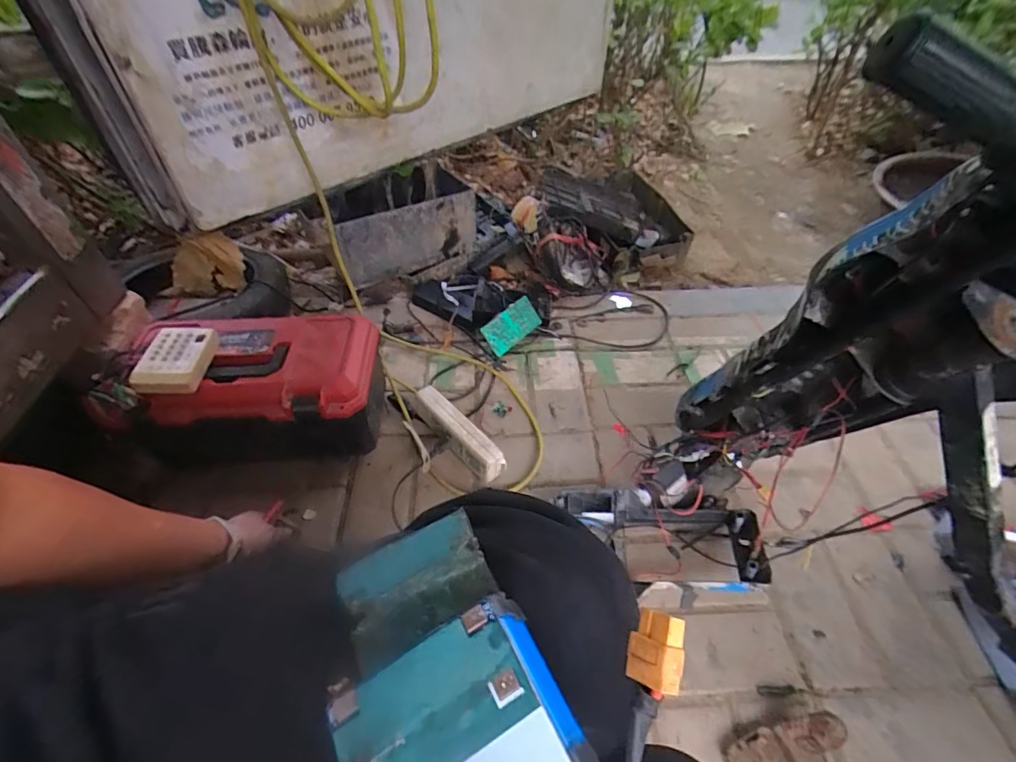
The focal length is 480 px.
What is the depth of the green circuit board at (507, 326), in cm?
95.2
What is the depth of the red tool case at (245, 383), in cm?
72.3
